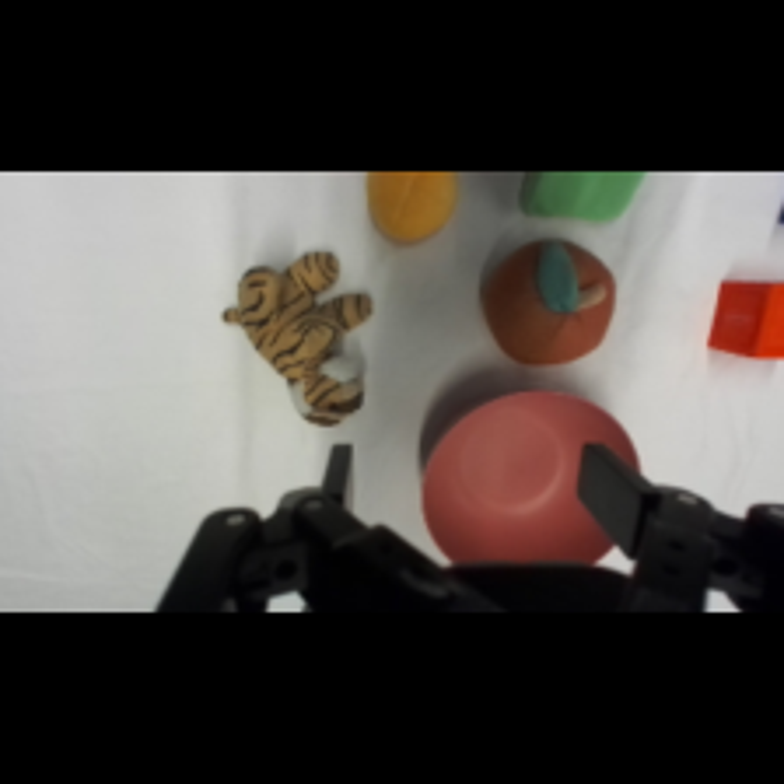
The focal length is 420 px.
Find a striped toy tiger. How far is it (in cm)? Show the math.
Pixel: (302, 334)
Edges: (263, 266), (363, 388)
Apparent span = √((363 - 263)² + (388 - 266)²) = 158 px
Real span ≈ 11.6 cm
Depth = focal length × real span / apparent span = 420 × 11.6 / 158 = 30.8 cm
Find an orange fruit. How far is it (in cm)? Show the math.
Pixel: (411, 204)
Edges: (369, 208), (453, 208)
Apparent span = 453 - 369 = 84 px
Real span ≈ 6.0 cm
Depth = focal length × real span / apparent span = 420 × 6.0 / 84 = 30.0 cm
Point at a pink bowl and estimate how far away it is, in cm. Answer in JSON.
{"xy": [509, 516], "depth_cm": 41.4}
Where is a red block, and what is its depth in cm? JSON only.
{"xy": [754, 316], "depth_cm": 32.6}
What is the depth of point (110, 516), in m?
0.428
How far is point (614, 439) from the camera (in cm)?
34.0
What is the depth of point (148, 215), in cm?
34.7
